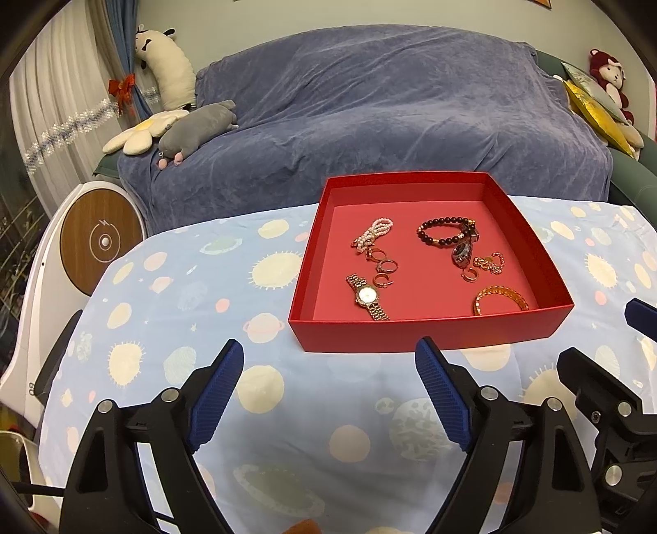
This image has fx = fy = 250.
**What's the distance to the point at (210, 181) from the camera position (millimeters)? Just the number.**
837

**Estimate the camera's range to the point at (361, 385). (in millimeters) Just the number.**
188

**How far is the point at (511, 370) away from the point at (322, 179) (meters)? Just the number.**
0.77

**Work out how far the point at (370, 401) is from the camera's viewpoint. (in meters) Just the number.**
0.18

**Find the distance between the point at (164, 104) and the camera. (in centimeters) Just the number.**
116

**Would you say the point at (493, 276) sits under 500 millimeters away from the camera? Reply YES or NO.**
YES

